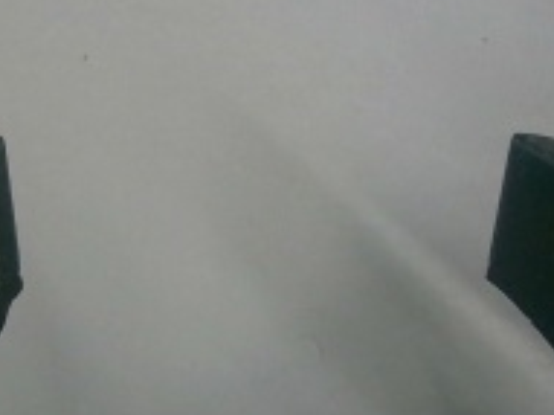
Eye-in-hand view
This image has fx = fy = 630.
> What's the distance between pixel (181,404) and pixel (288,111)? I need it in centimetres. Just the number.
7.7
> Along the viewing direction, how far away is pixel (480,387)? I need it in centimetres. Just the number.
13.3
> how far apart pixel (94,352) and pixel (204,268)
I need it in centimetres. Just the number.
3.3
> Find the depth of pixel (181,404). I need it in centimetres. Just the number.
14.1
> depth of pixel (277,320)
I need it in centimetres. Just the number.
14.5
